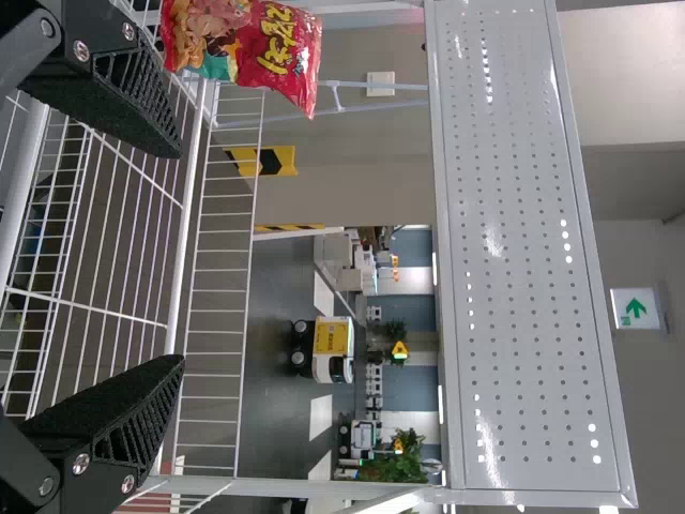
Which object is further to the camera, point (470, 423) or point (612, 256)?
point (612, 256)

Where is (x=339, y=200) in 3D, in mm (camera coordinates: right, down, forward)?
(-37, -266, 2088)

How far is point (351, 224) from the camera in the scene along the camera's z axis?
7.758ft

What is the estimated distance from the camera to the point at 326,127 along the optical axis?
175.4cm

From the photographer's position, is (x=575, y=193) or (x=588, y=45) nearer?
(x=575, y=193)

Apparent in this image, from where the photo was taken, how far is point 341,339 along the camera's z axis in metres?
4.63

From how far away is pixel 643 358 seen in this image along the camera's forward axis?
7.355 ft

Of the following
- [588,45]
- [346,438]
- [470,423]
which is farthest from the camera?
[346,438]

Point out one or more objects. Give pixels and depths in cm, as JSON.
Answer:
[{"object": "bag", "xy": [243, 48], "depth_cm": 55.9}]

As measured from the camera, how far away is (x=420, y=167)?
1.75 m

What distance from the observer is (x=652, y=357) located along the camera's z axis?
2229mm

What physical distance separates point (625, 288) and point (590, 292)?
2.18 meters

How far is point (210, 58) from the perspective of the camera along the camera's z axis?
0.55 meters

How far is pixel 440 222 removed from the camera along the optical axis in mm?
540

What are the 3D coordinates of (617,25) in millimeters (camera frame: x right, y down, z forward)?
(1114, -951, 1727)

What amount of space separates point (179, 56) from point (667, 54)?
6.374ft

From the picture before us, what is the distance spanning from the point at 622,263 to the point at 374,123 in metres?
1.64

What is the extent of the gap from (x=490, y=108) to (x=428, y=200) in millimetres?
1483
